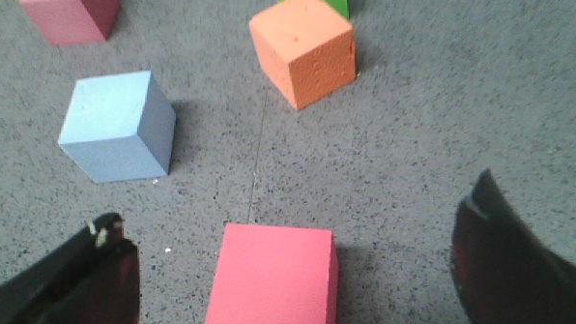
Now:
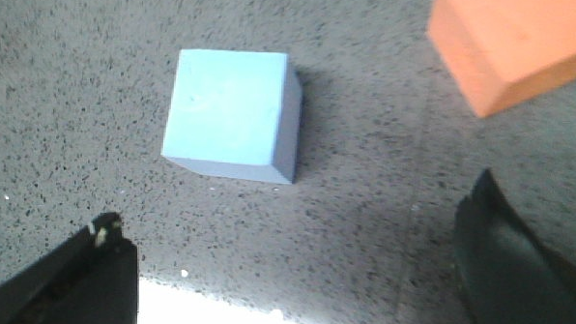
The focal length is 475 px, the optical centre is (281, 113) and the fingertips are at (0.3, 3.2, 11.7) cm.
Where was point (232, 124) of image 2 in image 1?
[110, 116]
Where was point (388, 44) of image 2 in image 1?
[236, 78]
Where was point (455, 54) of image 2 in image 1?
[272, 69]
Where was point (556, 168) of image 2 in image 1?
[347, 130]
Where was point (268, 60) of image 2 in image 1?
[138, 76]
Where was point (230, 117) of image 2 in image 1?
[109, 112]
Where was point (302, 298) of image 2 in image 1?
[174, 250]
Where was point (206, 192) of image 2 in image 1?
[100, 194]
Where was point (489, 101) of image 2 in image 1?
[291, 87]
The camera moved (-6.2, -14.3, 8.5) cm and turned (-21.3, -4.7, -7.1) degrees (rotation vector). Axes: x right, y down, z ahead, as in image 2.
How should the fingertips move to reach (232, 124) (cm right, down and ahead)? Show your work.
Match in image 1: (110, 116)
Lens distortion: small
With the camera's turn undone = (110, 116) rotated by (21.3, 4.7, 7.1) degrees = (154, -87)
Shift in y = -87 − 124 = -211 px
Pixels from centre = -87 − 113 = -200 px
Depth = (focal length × move down − pixels from centre × move ahead) ÷ shift = (475 × (-14.3) − (-200) × 8.5) ÷ (-211) = (-6792.5 − (-1700)) ÷ (-211) = -5092.5 ÷ (-211) = 24.1 cm
Right of the camera = (x − centre x) × depth ÷ focal length = (232 − 281) × 24.1 ÷ 475 = -2.5 cm
Down from the camera = (y − centre y) × depth ÷ focal length = (124 − 113) × 24.1 ÷ 475 = 0.6 cm
Offset = (right, down, depth) − fingertips = (-2.5, 0.6, 24.1) − (0.3, 3.2, 11.7) = (-2.8, -2.6, 12.4) cm
Would the fingertips close on that exact spot? no
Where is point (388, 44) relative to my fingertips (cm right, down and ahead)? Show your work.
Match in image 1: (236, 78)
Lens distortion: small
With the camera's turn undone = (236, 78) rotated by (21.3, 4.7, 7.1) degrees = (290, -116)
Shift in y = -116 − 44 = -160 px
Pixels from centre = -116 − 113 = -229 px
Depth = (focal length × move down − pixels from centre × move ahead) ÷ shift = (475 × (-14.3) − (-229) × 8.5) ÷ (-160) = (-6792.5 − (-1946.5)) ÷ (-160) = -4846 ÷ (-160) = 30.3 cm
Right of the camera = (x − centre x) × depth ÷ focal length = (388 − 281) × 30.3 ÷ 475 = 6.8 cm
Down from the camera = (y − centre y) × depth ÷ focal length = (44 − 113) × 30.3 ÷ 475 = -4.4 cm
Offset = (right, down, depth) − fingertips = (6.8, -4.4, 30.3) − (0.3, 3.2, 11.7) = (6.5, -7.6, 18.6) cm
Would the fingertips close on that exact spot? no
